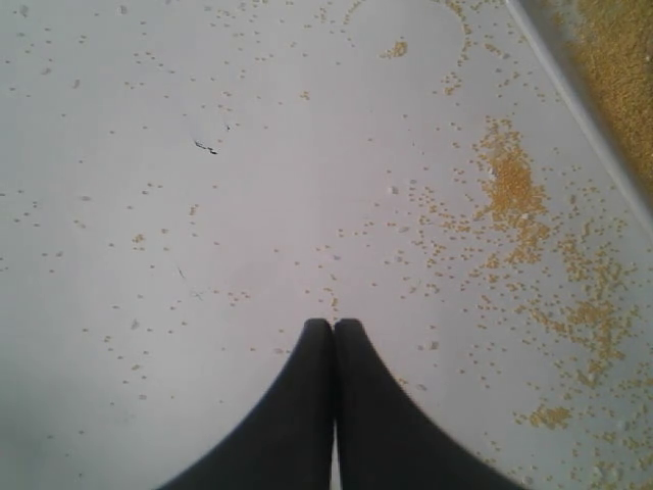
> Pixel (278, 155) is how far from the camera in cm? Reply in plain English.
27.6cm, roughly.
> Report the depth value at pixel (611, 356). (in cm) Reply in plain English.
Somewhere near 26.0cm.
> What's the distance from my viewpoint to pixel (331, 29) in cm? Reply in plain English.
Pixel (331, 29) sits about 28.5cm away.
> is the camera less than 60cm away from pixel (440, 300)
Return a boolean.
True
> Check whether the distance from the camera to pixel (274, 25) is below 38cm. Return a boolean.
True
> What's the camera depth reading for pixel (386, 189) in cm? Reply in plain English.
Around 27.3cm.
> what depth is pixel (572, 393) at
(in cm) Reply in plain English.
I'd estimate 25.8cm.
